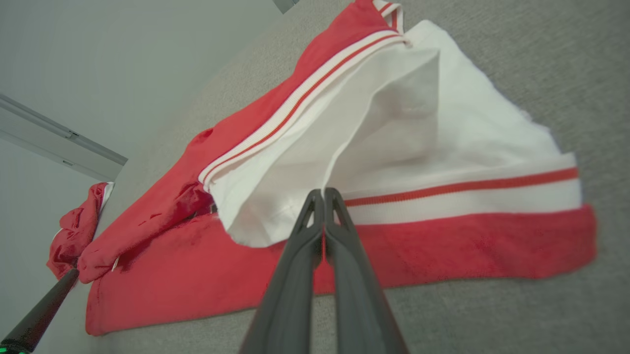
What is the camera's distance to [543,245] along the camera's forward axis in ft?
0.251

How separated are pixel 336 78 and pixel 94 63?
979mm

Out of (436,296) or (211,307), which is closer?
(436,296)

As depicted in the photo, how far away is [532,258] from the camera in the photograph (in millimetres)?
79

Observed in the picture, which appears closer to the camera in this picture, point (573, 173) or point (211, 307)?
point (573, 173)

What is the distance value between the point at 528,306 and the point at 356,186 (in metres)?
0.079

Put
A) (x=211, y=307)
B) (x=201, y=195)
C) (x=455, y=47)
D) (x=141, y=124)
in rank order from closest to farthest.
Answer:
1. (x=455, y=47)
2. (x=211, y=307)
3. (x=201, y=195)
4. (x=141, y=124)

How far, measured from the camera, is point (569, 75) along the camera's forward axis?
0.323 feet

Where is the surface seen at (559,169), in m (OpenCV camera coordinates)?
(0.076, -0.002, 0.073)

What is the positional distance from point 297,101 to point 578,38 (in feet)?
0.470

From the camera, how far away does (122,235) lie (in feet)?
0.801

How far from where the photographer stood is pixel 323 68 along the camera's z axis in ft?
0.504

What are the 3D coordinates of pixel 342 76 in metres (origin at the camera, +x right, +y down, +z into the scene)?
(0.017, -0.059, 0.145)

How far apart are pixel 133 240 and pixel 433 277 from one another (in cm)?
26.1

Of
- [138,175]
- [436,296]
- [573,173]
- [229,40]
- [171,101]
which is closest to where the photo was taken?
[573,173]

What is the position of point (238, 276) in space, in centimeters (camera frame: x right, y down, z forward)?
(-4.8, 6.4, 15.4)

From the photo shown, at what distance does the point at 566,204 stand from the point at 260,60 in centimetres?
31.0

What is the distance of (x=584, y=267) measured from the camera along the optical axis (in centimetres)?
7.5

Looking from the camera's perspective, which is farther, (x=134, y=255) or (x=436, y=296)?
(x=134, y=255)

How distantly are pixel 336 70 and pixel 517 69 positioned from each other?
9.1cm

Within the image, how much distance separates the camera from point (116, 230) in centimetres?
26.2

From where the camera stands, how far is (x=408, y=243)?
10.6cm

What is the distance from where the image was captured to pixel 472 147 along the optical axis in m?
0.095
